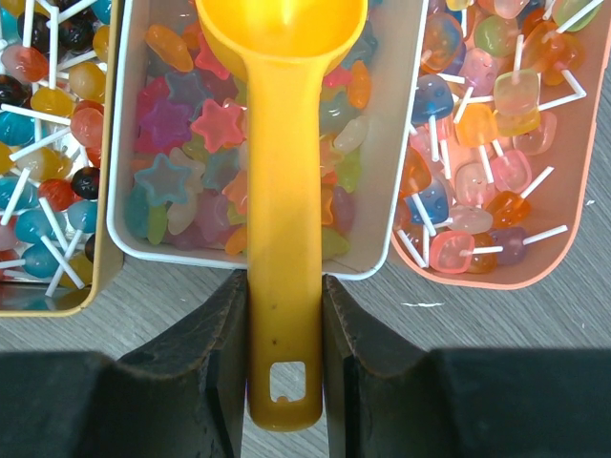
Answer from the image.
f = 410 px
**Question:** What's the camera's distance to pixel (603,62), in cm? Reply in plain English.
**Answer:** Pixel (603,62) has a depth from the camera of 19.2 centimeters.

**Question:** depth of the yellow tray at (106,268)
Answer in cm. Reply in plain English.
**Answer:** The yellow tray at (106,268) has a depth from the camera of 14.9 centimeters.

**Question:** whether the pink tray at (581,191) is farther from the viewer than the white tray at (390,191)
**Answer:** Yes.

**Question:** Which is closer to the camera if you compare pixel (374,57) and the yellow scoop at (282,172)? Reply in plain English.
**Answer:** Comparing pixel (374,57) and the yellow scoop at (282,172), the smaller distance from the camera belongs to the yellow scoop at (282,172).

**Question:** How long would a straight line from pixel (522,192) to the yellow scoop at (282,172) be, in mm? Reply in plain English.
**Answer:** The straight-line distance between pixel (522,192) and the yellow scoop at (282,172) is 147 millimeters.

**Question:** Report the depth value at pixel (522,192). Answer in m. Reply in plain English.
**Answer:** From the viewpoint of this photo, pixel (522,192) is 0.215 meters away.

